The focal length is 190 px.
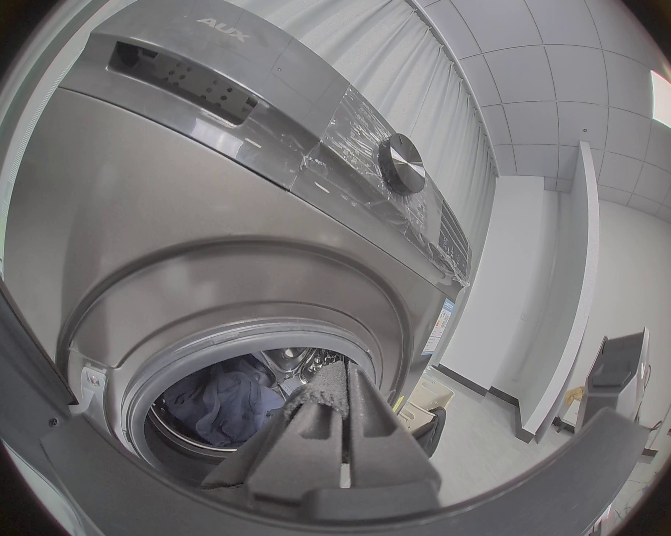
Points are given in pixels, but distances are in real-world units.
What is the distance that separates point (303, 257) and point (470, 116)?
2.395 metres

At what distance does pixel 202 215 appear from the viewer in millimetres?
96

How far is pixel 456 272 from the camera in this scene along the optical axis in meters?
0.275

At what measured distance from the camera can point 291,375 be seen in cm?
52.9

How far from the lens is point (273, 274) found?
5.52 inches

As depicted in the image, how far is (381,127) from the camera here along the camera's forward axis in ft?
0.496

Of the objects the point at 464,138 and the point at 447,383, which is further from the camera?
the point at 447,383

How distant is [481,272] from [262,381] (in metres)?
2.533

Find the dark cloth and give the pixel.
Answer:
(328, 388)

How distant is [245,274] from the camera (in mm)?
129

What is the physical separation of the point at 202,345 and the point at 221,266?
59 millimetres

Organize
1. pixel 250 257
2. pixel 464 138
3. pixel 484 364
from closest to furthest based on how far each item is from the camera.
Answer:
pixel 250 257
pixel 464 138
pixel 484 364

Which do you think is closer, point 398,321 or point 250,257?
point 250,257

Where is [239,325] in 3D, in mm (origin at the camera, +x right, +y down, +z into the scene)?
(-72, 43, 132)

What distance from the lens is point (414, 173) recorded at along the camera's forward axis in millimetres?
159

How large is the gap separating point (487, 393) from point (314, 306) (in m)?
2.681

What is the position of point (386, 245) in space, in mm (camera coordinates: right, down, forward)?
(50, -22, 180)

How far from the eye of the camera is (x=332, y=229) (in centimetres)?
14.4
